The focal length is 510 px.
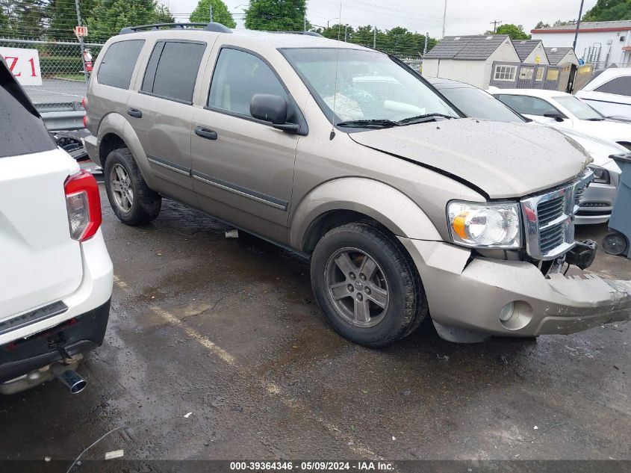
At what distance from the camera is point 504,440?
103 inches

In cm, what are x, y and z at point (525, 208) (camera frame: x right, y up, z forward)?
(116, 16, 281)

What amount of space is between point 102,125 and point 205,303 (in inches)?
98.5

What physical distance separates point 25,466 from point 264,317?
69.7 inches

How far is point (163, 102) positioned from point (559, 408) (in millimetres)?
3838

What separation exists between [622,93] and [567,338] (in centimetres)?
927

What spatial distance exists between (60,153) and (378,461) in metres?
2.04

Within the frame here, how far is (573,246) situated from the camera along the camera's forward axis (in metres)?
3.31

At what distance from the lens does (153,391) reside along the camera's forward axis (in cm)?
288

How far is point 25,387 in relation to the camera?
90.0 inches

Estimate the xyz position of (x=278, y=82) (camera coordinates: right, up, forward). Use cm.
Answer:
(-27, 112, 371)

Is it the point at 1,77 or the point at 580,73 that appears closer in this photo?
the point at 1,77

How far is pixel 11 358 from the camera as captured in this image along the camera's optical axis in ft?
6.64

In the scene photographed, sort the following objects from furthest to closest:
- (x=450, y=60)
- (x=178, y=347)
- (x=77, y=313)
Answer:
(x=450, y=60), (x=178, y=347), (x=77, y=313)

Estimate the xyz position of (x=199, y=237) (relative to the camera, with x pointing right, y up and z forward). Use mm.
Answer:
(-1209, -16, 5301)

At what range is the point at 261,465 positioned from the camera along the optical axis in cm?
240

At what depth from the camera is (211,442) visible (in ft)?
8.27

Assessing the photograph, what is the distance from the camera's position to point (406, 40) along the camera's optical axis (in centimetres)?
2941

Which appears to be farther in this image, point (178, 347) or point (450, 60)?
point (450, 60)

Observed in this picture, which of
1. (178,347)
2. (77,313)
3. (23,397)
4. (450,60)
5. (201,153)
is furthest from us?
(450,60)

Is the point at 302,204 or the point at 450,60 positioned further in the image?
the point at 450,60

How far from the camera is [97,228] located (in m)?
2.37

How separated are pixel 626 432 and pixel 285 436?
1.81 meters
